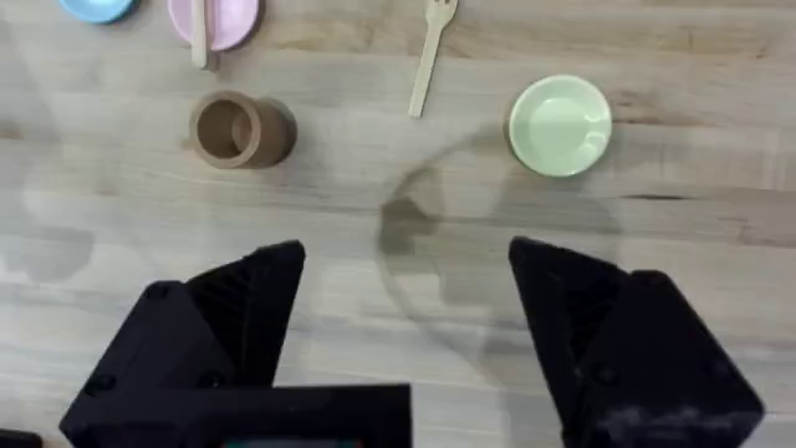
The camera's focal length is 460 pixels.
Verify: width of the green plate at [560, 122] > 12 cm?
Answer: nope
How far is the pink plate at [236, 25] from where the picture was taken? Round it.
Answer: 38 cm
